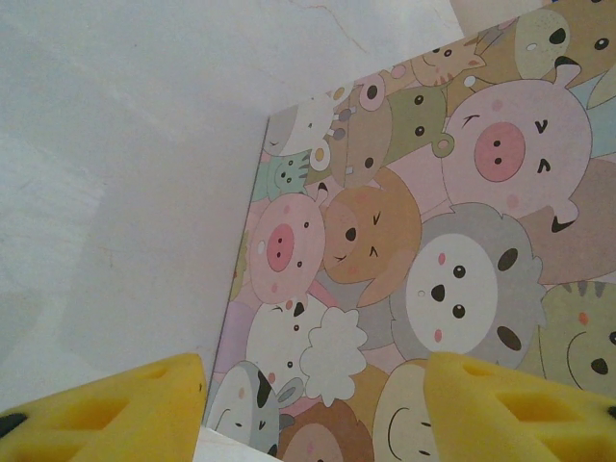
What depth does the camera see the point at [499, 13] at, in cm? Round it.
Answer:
Looks like 62 centimeters.
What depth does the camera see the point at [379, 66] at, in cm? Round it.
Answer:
Looks like 39 centimeters.
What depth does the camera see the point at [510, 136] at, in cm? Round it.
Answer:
Looks like 16 centimeters.
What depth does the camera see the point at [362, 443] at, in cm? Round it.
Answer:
Looks like 16 centimeters.
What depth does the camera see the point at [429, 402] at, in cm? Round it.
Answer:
Looks like 9 centimeters.
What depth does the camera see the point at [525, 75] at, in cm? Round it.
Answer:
Looks like 16 centimeters.
